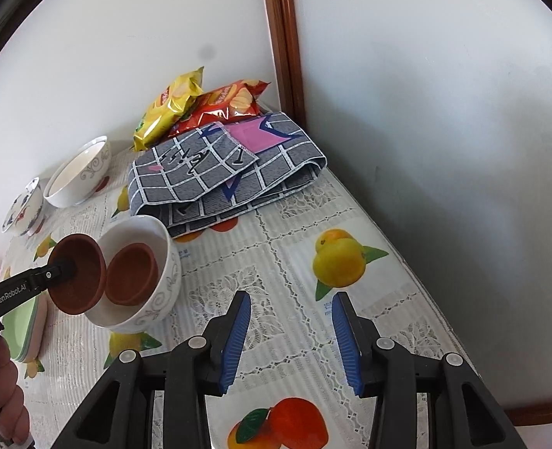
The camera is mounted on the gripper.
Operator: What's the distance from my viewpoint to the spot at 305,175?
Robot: 274 mm.
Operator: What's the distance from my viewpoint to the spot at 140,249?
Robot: 222 mm.
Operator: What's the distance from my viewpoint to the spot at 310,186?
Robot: 292 mm.
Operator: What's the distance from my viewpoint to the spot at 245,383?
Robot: 164 mm.
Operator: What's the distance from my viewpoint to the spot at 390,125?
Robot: 316 mm.
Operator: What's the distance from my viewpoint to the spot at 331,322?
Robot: 189 mm.
